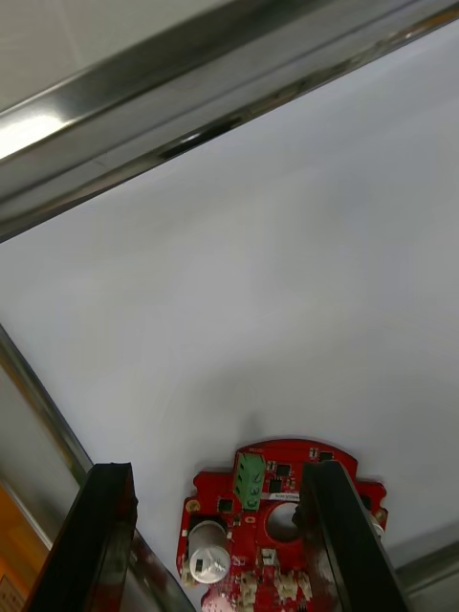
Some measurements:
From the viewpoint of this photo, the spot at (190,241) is 5 inches away.
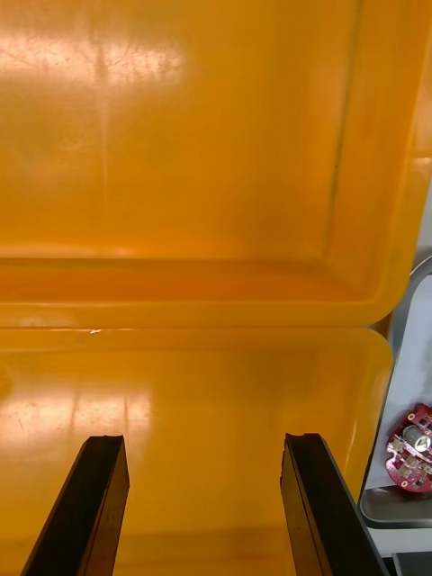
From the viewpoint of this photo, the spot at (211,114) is 9 inches away.
